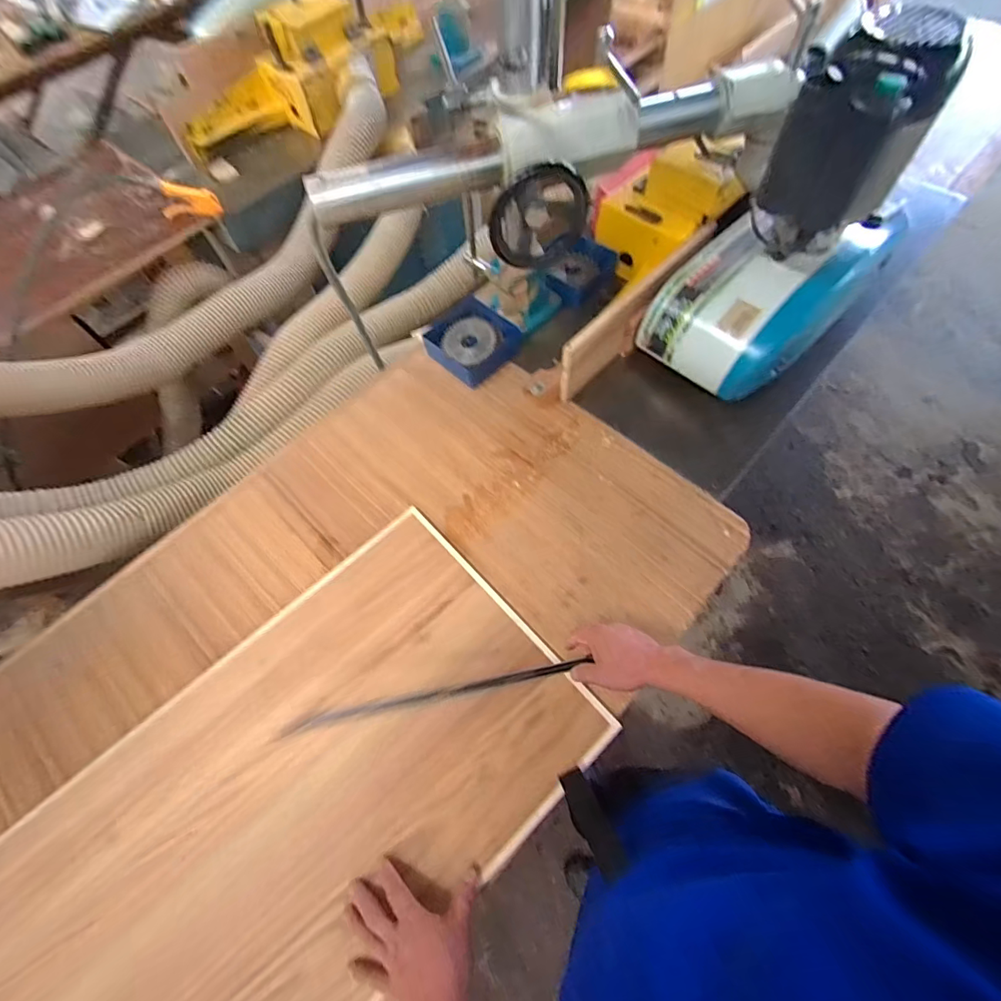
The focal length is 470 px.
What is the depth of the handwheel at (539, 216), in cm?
72.7
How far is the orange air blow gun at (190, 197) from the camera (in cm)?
124.6
